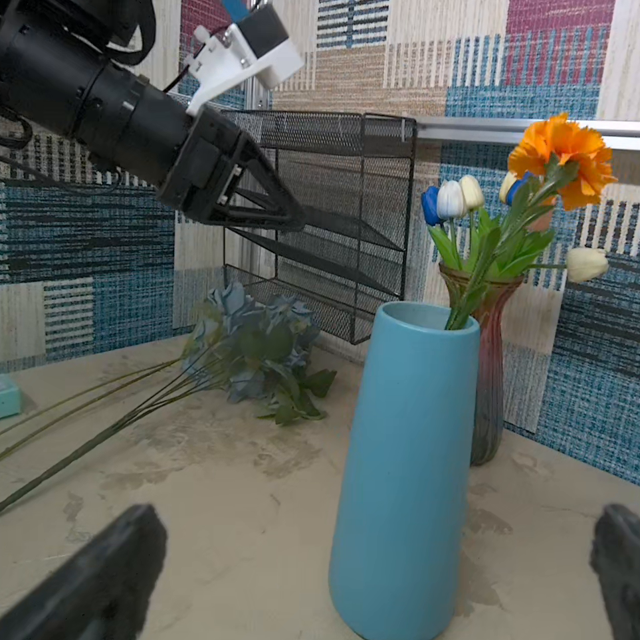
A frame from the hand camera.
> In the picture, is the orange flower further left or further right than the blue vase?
right
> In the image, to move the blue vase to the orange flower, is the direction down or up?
up
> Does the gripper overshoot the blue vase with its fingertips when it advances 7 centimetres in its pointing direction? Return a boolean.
false
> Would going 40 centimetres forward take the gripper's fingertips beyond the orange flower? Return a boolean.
true
